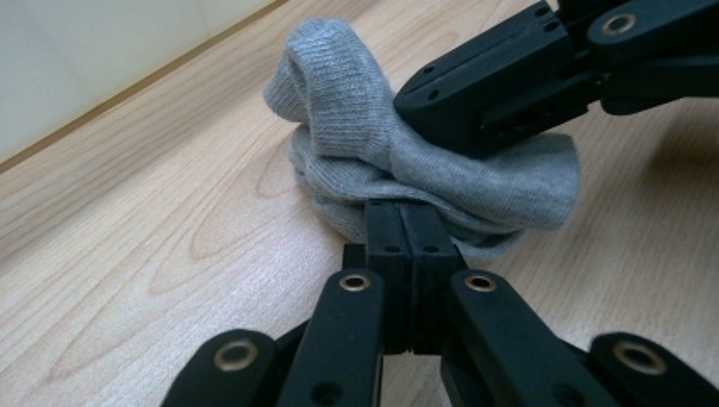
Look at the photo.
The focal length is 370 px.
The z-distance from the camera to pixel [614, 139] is 142 millimetres.
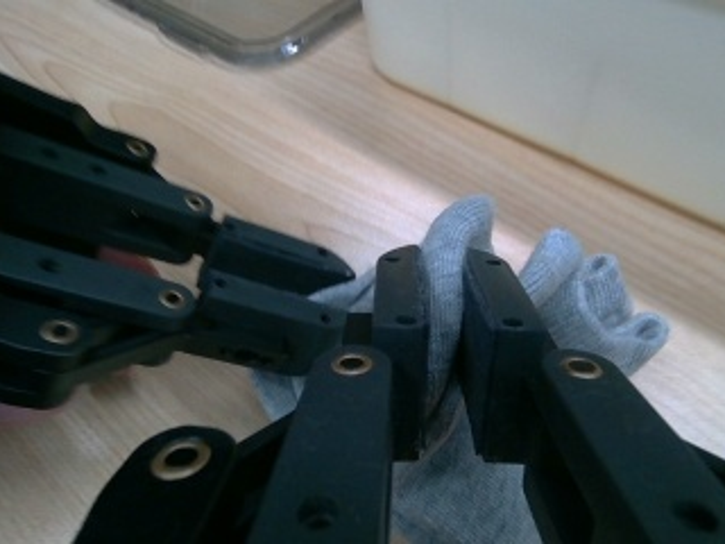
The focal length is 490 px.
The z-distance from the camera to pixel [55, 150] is 110 millimetres.
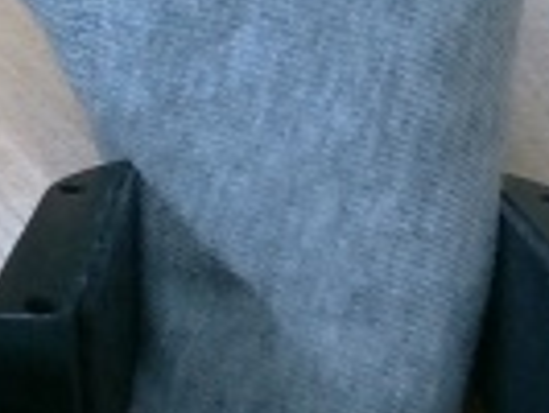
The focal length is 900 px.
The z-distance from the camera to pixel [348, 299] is 82 millimetres.
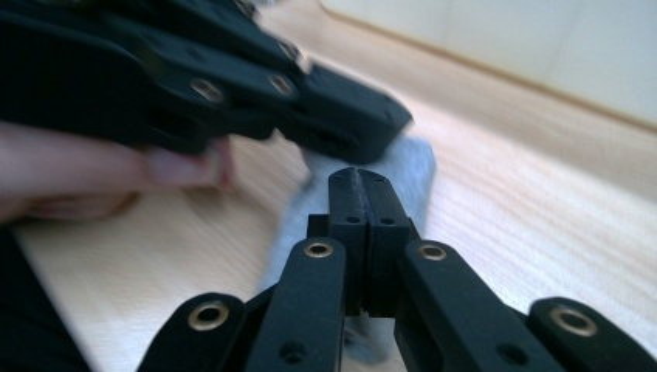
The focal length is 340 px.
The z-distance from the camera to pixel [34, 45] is 68 millimetres.
